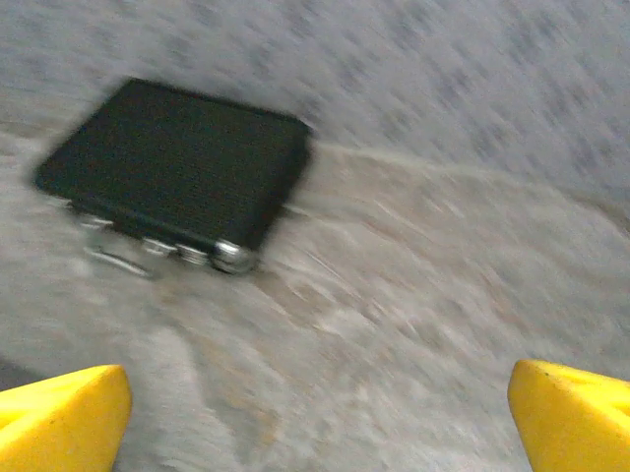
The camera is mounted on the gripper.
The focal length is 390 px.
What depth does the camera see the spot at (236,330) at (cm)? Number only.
39.8
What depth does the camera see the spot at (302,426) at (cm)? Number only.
34.6
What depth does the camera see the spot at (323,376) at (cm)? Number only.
36.9
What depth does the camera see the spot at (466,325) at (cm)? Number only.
38.5
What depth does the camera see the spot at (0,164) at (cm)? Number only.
55.5
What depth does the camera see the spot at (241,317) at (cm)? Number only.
40.7
